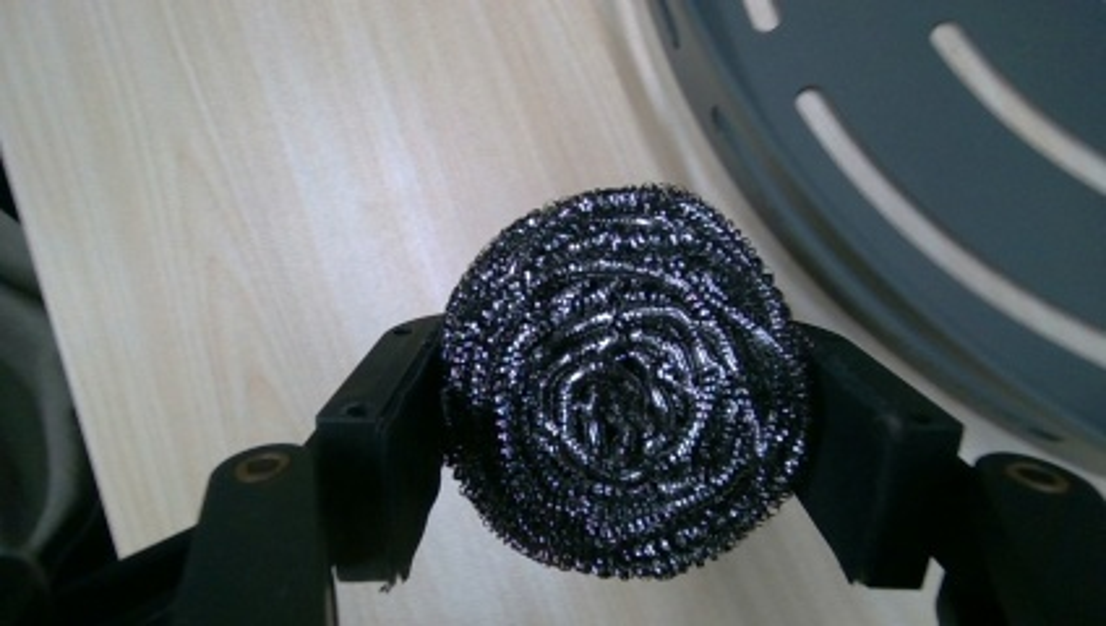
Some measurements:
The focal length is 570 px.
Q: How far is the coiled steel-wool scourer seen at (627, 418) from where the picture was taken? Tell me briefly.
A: Along the camera's viewing axis, the coiled steel-wool scourer seen at (627, 418) is 0.067 metres out.
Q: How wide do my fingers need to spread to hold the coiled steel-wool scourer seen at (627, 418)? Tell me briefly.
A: Edge to edge, the coiled steel-wool scourer seen at (627, 418) spans 0.045 metres.
